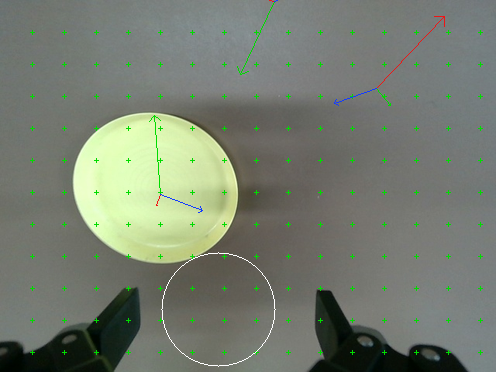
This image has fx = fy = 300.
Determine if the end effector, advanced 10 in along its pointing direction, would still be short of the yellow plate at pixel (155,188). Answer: nope
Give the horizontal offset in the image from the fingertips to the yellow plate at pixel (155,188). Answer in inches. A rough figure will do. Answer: 4 in to the left
